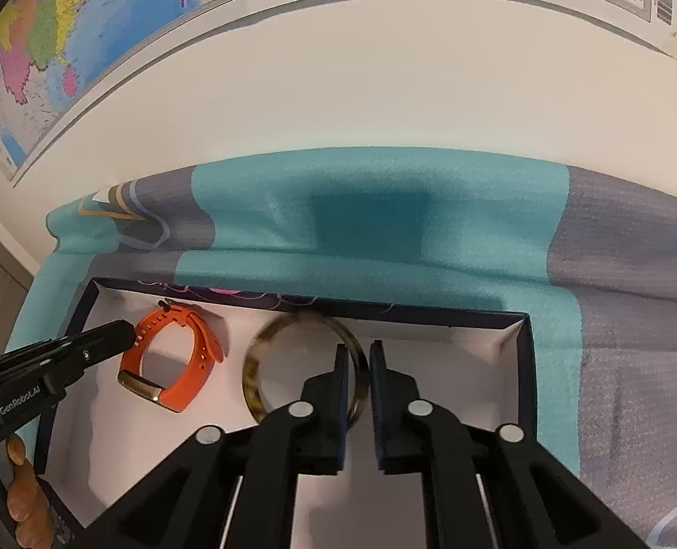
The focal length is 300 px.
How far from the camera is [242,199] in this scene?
19.8 centimetres

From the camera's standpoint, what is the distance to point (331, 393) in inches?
3.40

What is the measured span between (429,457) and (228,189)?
0.650ft

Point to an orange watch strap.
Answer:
(199, 356)

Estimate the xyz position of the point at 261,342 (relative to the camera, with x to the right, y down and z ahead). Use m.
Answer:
(-0.039, 0.034, 0.144)

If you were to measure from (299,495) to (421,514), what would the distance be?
2.14 inches

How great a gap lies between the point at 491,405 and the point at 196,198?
234mm

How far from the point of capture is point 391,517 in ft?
0.30

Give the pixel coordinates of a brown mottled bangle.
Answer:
(253, 375)

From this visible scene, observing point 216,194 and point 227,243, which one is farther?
point 227,243

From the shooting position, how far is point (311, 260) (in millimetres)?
186

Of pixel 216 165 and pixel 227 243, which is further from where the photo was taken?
pixel 227 243

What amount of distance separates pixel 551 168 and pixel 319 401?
16.7 cm

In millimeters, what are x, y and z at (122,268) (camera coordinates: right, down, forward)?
(-194, -6, 215)

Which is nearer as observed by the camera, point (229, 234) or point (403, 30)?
point (403, 30)

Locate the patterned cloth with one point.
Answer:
(644, 332)

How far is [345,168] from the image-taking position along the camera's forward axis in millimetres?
167

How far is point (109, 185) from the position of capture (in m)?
0.25

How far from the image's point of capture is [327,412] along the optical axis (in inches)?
3.12

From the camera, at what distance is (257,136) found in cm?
17.7
